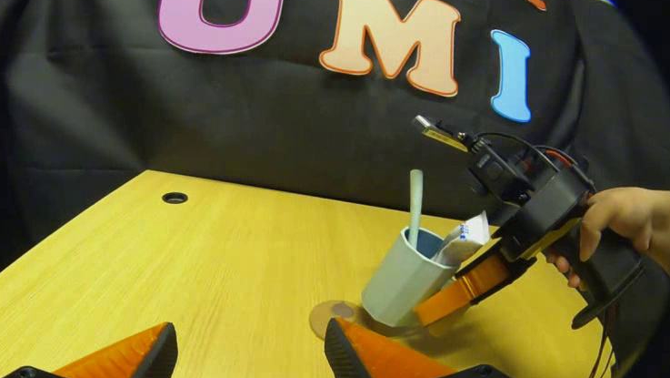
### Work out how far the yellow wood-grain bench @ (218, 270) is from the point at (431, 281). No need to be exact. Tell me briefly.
Just about 260 mm.

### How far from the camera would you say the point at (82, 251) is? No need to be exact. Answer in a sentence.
Its depth is about 266 mm.

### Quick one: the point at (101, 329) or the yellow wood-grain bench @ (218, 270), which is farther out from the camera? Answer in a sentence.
The yellow wood-grain bench @ (218, 270), it's more distant.

